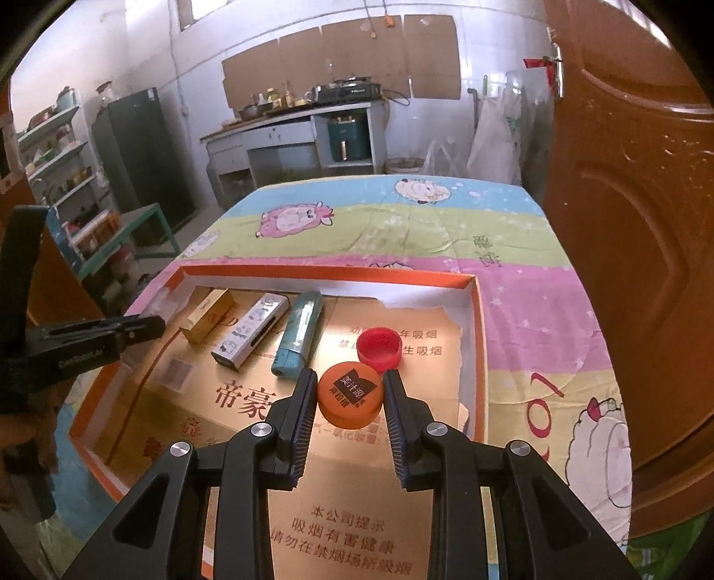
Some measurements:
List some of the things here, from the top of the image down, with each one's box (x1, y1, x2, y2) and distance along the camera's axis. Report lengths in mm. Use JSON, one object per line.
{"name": "black gas stove", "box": [315, 77, 382, 105], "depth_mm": 1116}
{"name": "white plastic bag", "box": [465, 87, 521, 185], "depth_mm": 991}
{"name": "white plastic bag", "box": [420, 141, 465, 178], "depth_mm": 1012}
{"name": "cardboard box", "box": [70, 262, 488, 580], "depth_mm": 115}
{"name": "yellow small box", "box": [180, 289, 234, 344], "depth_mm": 216}
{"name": "teal plastic packet", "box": [271, 290, 323, 380], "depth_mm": 181}
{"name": "white small box", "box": [212, 294, 290, 370], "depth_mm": 200}
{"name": "red bottle cap", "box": [356, 327, 403, 373], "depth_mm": 182}

